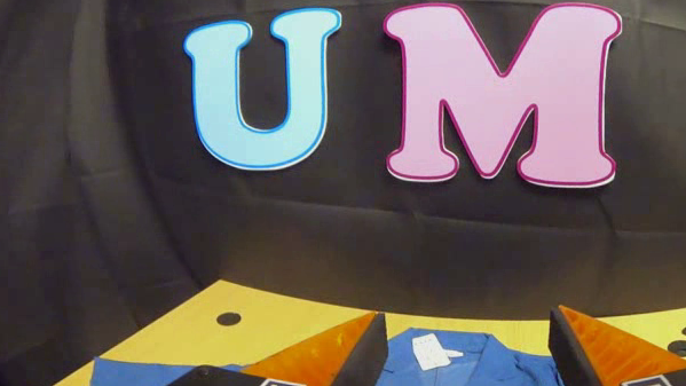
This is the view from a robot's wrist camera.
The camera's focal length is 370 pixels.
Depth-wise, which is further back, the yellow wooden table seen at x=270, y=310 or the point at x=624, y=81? the yellow wooden table seen at x=270, y=310
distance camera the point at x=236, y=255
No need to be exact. 86 centimeters
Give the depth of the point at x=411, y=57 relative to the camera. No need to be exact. 52 centimeters
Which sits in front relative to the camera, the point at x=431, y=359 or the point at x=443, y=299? the point at x=431, y=359
